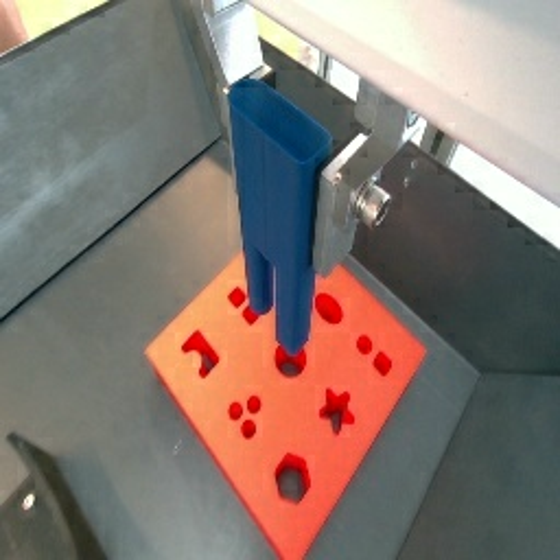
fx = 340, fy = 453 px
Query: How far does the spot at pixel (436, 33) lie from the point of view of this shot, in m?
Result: 0.063 meters
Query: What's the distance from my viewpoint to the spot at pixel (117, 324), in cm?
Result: 45.4 centimeters
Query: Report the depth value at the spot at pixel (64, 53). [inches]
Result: 19.0 inches
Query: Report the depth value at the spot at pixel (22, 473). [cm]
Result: 37.5 centimeters
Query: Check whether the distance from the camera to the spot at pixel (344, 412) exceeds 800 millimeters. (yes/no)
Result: no
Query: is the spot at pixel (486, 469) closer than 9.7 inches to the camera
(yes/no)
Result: no
